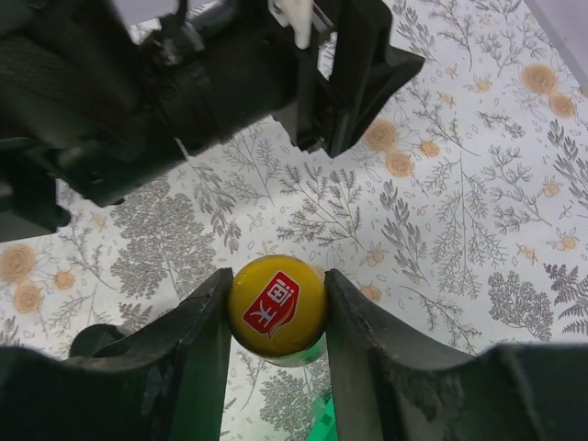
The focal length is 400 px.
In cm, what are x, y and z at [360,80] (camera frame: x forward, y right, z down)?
(17.2, 2.8, -6.0)

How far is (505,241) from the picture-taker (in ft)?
1.327

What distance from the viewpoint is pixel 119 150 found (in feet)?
0.531

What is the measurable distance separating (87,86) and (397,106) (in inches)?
15.11

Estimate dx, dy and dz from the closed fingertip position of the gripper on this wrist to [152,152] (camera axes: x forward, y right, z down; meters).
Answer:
(0.025, -0.057, -0.050)

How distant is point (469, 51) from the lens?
1.558 feet

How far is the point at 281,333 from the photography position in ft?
0.396

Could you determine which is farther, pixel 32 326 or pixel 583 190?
pixel 583 190

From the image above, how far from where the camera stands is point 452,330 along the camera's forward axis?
37.7cm

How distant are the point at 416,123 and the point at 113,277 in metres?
0.360

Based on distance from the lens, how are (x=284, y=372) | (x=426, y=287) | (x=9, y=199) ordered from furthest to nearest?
(x=426, y=287), (x=284, y=372), (x=9, y=199)

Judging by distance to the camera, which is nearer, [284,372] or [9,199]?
[9,199]

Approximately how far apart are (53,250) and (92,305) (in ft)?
0.242

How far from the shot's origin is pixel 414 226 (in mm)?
408

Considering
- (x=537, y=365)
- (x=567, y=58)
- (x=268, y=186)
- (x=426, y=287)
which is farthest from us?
(x=567, y=58)

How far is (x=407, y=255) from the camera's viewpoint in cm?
39.9

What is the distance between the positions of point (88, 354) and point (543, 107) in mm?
509

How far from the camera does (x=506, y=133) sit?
44.2cm

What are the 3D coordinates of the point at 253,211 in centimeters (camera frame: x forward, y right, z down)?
(41.2, -4.3, -0.9)

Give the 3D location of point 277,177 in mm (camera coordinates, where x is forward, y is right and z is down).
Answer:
(424, -19, -45)

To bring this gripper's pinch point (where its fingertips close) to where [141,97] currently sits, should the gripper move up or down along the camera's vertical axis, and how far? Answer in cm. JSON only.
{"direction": "up", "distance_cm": 6.7}

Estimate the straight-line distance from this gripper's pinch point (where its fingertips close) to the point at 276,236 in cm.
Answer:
25.5

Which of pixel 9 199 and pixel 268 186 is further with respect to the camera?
pixel 268 186

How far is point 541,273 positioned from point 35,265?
0.506 m

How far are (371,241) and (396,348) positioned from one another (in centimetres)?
33.6

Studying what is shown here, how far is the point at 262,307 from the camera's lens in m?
0.122

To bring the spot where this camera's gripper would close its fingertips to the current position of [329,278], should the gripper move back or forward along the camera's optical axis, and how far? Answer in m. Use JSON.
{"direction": "back", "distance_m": 0.023}
